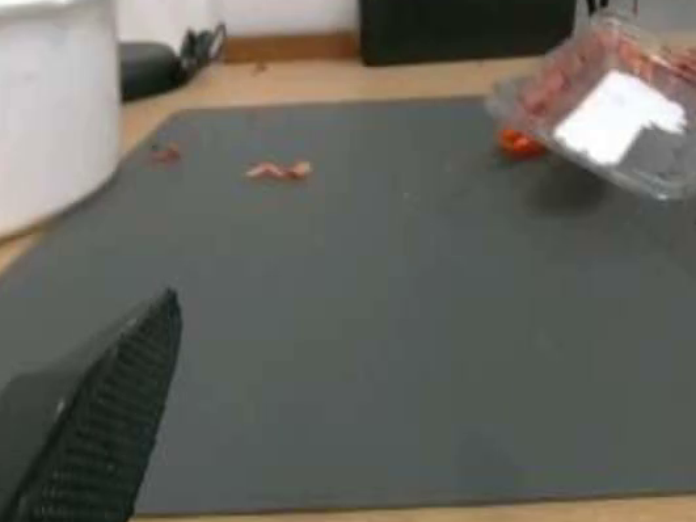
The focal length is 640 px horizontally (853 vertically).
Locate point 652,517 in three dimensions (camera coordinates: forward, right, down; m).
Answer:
(0.159, 0.078, 0.049)

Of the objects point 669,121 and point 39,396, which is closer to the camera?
point 39,396

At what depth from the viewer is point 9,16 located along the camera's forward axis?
30.2 cm

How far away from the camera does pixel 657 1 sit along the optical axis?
252.9 cm

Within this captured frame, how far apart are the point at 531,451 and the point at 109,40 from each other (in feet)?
0.978

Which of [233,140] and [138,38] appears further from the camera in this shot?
[138,38]

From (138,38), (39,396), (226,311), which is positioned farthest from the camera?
(138,38)

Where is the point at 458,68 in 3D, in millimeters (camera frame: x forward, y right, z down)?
(627, 110, -143)

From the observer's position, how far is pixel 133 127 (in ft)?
1.700

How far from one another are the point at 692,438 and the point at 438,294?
4.16 inches

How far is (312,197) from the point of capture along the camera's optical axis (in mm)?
360

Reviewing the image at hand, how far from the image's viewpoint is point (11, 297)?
0.944 feet

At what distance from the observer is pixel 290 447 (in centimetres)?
19.3

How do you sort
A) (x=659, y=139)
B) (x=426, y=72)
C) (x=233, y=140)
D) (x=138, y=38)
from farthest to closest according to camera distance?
1. (x=138, y=38)
2. (x=426, y=72)
3. (x=233, y=140)
4. (x=659, y=139)

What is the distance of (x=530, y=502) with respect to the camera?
167mm

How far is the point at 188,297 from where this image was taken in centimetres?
27.5

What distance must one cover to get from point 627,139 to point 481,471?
203mm

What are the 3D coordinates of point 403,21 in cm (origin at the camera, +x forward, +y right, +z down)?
(64.3, 5.7, -18.3)

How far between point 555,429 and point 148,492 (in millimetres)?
118

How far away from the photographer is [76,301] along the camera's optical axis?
0.280 m

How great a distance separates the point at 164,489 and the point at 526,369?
117mm

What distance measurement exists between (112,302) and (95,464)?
19.7 cm

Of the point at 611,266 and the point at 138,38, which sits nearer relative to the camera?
the point at 611,266
